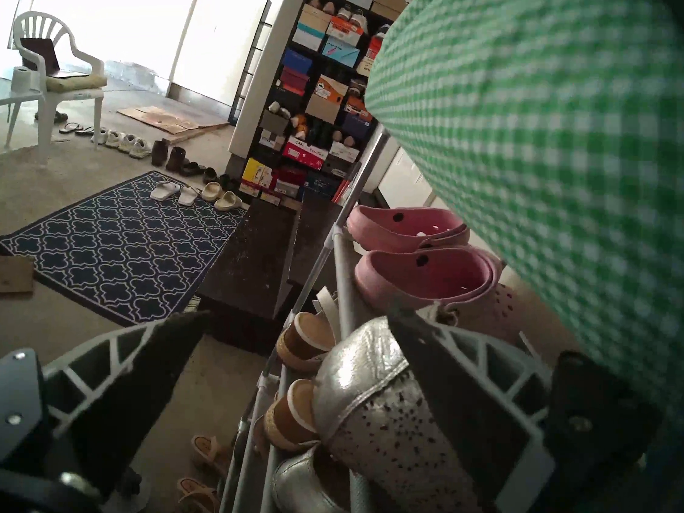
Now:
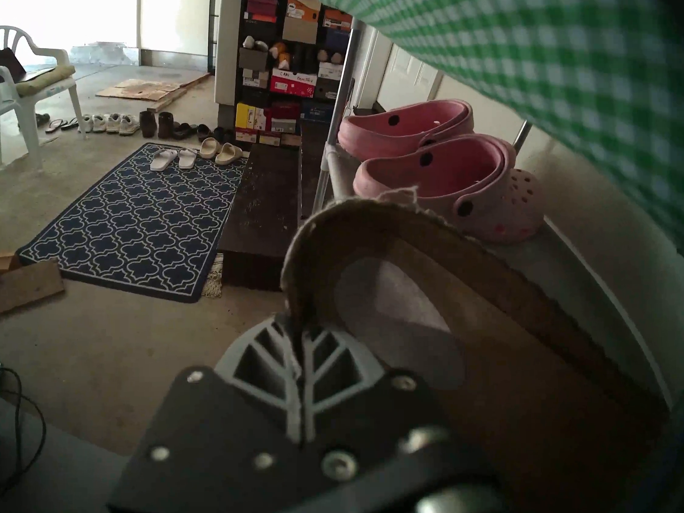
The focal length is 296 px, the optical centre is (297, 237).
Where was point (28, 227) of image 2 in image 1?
[15, 217]
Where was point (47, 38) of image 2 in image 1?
[88, 44]
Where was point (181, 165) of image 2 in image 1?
[181, 200]
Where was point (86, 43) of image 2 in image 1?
[121, 60]
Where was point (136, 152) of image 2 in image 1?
[141, 176]
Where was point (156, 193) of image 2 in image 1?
[149, 221]
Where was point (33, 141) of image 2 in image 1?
[46, 136]
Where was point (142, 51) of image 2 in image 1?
[172, 85]
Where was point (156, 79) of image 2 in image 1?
[178, 113]
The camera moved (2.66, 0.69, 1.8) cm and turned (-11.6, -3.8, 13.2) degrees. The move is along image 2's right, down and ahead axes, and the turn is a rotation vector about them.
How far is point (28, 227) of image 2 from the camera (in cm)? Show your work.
Match in image 1: (15, 217)
Lens distortion: too large to triangulate
Estimated depth ≈ 111.9 cm
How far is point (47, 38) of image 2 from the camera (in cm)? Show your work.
Match in image 1: (88, 44)
Lens distortion: too large to triangulate
Estimated depth ≈ 359.1 cm
